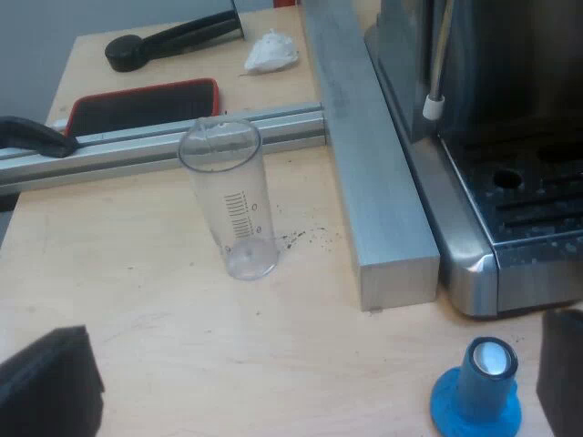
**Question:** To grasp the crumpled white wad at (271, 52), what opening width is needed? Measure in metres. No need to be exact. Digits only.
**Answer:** 0.05

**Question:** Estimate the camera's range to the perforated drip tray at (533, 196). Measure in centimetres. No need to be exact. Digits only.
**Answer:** 36

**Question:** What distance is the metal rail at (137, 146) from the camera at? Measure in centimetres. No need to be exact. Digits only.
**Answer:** 48

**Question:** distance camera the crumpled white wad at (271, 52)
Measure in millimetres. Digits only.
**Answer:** 580

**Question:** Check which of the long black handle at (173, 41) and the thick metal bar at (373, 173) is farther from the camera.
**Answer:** long black handle

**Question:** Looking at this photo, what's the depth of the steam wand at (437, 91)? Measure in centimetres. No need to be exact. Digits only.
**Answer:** 37

